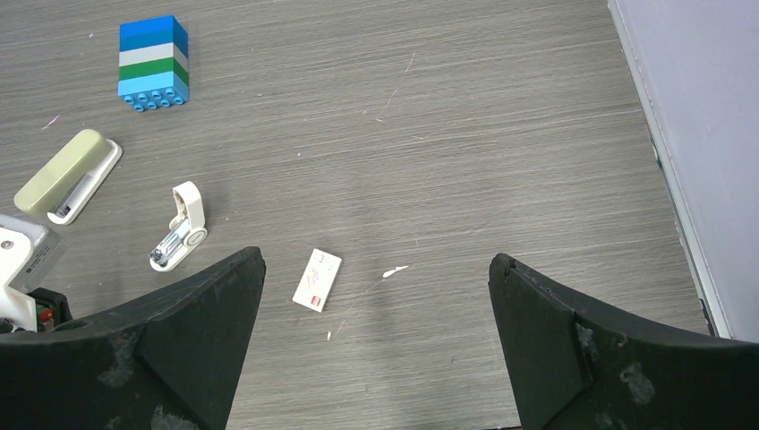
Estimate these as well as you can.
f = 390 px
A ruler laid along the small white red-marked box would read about 0.054 m.
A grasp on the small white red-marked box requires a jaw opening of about 0.030 m.
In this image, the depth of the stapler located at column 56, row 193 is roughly 0.389 m.
